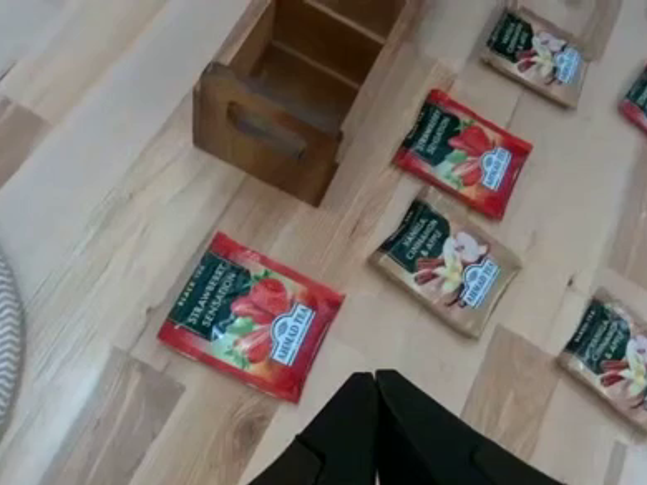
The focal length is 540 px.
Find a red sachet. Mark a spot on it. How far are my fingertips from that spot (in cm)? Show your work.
Where the fingertips would meet: pixel (377, 398), depth ≈ 11.0 cm
Red sachet: pixel (252, 314), depth ≈ 27.3 cm
Forward = object depth − fingertip depth = 27.3 − 11.0 = 16.3 cm
Right of the fingertips ≈ -4.8 cm
Down from the fingertips ≈ -1.4 cm
Straight-line distance = √(forward² + right² + down²) = √(16.3² + (-4.8)² + (-1.4)²) = 17.0 cm
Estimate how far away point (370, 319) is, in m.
0.291
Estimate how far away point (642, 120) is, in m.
0.376
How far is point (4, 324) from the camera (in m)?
0.243
